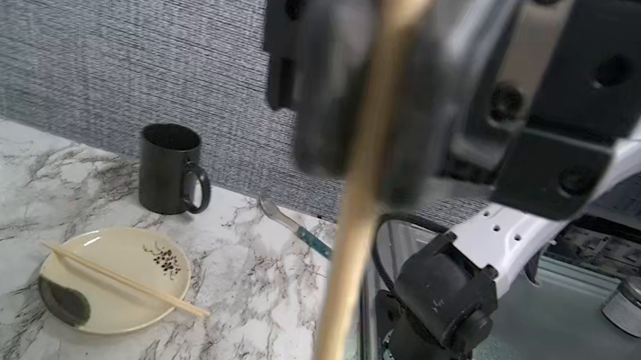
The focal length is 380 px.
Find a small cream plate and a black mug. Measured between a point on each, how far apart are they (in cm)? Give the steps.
Small cream plate: at (137, 252), depth ≈ 45.4 cm
Black mug: at (171, 171), depth ≈ 49.7 cm
Gap across the image ≈ 9.8 cm
Depth gap = 49.7 - 45.4 = 4.3 cm
Distance = √(gap across the image² + depth gap²) = √(9.8² + 4.3²) = 10.7 cm
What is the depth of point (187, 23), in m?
0.584
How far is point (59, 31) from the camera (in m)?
0.617
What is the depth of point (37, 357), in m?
0.333
